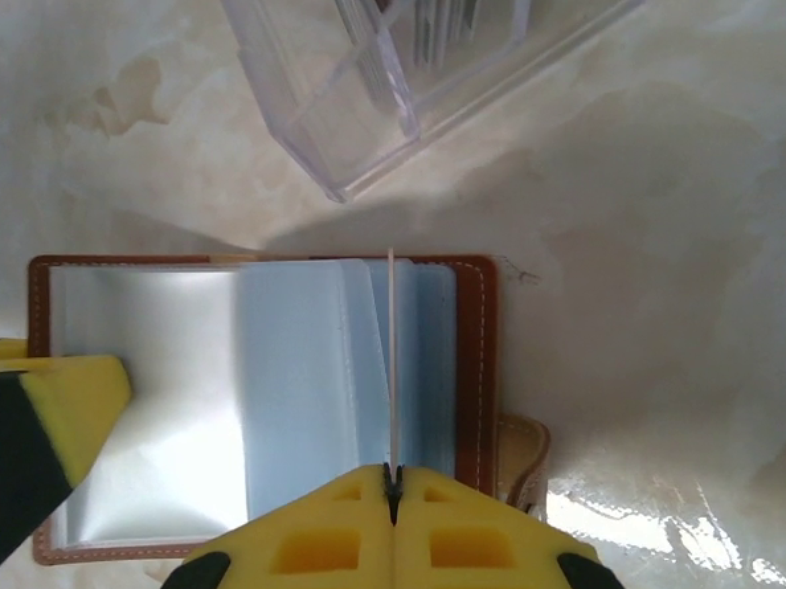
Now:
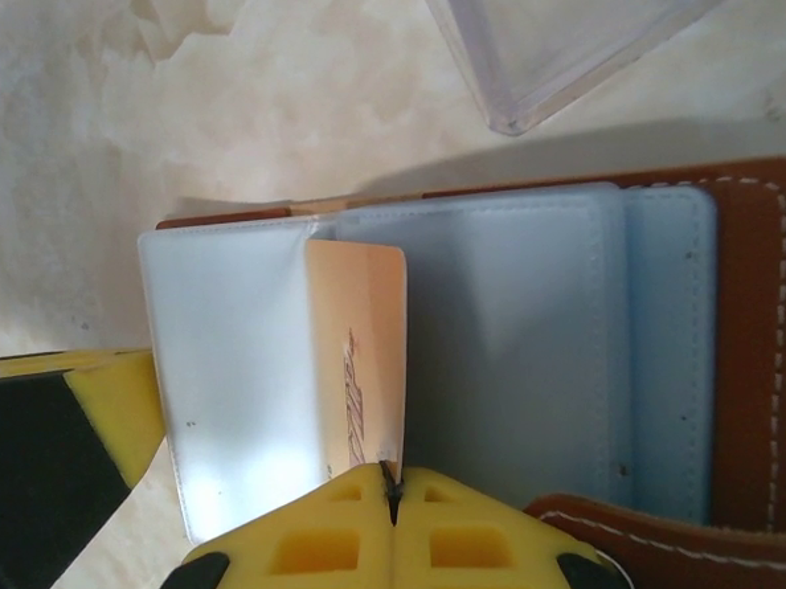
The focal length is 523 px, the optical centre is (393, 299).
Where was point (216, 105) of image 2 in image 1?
[155, 170]
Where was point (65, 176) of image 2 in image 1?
[21, 215]
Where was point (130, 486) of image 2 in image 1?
moved
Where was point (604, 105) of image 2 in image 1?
[386, 187]
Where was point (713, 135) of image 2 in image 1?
[436, 207]
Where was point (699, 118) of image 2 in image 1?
[429, 197]
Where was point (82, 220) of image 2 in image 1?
[33, 250]
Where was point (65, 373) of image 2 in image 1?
moved
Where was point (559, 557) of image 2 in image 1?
on the gripper
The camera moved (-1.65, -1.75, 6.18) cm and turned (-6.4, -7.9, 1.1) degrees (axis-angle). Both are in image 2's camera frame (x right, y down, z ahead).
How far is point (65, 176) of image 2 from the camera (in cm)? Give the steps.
Same point in image 1: (21, 215)
Lens distortion: small
Corrected for the turn = (21, 215) rotated by (6.4, 7.9, -1.1) degrees = (112, 169)
Shift in x = 112 - 65 = 47 px
Pixels from centre = 112 - 393 = -281 px
Depth = (focal length * move right - pixels from centre * move ahead) / shift = (523 * (-1.65) - (-281) * 6.18) / 47 = (-862.95 - (-1736.58)) / 47 = 873.63 / 47 = 18.6 cm
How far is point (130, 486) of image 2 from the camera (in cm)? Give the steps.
Same point in image 1: it moved, so can't triangulate
Estimated depth: about 13.6 cm
